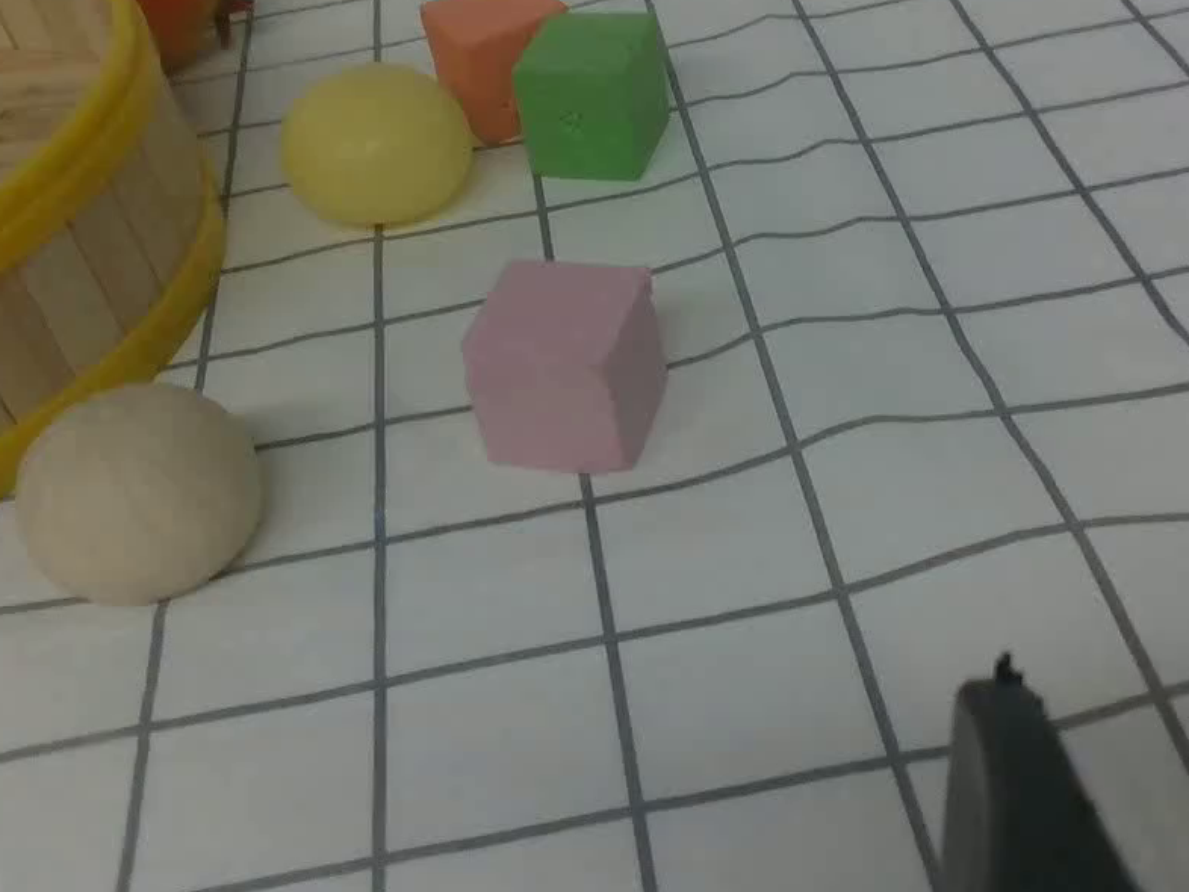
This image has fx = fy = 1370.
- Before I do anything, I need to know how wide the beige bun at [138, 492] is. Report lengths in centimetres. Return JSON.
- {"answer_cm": 5.4}
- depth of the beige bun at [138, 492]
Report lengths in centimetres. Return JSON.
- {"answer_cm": 29.9}
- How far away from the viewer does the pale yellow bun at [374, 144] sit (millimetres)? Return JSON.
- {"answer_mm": 395}
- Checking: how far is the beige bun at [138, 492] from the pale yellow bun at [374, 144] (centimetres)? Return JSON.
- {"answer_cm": 14.1}
